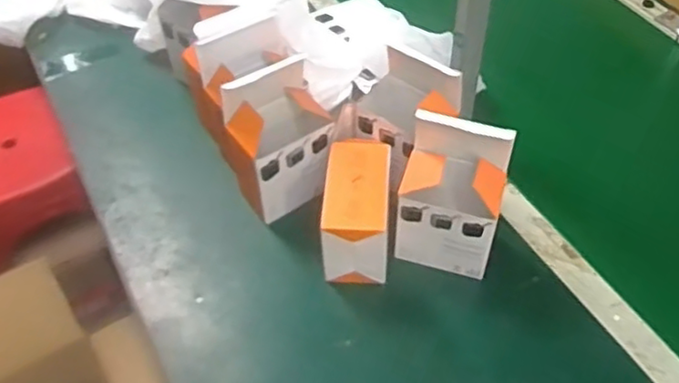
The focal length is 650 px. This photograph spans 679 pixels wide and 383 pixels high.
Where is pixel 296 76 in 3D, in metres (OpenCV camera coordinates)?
(-0.044, -0.122, 0.679)

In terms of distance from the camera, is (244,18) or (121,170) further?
(121,170)

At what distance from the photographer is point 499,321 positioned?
2.110 ft

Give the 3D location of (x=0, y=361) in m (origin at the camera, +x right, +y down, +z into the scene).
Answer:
(-0.578, 0.288, 1.190)

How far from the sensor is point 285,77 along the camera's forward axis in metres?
0.669

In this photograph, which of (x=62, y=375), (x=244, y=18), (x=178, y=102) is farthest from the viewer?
(x=62, y=375)

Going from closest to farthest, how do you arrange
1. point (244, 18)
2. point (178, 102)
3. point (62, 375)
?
point (244, 18) < point (178, 102) < point (62, 375)

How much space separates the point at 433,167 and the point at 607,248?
0.616m

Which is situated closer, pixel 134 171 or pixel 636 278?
pixel 134 171

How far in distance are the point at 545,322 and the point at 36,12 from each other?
770 millimetres

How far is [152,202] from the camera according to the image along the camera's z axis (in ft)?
2.429

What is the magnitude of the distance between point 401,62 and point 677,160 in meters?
0.547

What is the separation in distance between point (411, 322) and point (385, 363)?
0.158 ft

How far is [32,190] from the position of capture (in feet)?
3.633

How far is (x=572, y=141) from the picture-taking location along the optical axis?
3.588 feet

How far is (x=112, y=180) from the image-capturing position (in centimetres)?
74.4

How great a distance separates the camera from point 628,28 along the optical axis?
96.6cm

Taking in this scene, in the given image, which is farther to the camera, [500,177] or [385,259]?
[385,259]

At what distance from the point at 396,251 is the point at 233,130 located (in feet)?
0.680

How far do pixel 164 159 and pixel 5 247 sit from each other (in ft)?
1.735

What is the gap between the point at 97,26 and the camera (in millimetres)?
940

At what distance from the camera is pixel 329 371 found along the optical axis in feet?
2.055

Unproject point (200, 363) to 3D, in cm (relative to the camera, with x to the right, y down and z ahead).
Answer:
(-12.5, 15.6, 62.1)
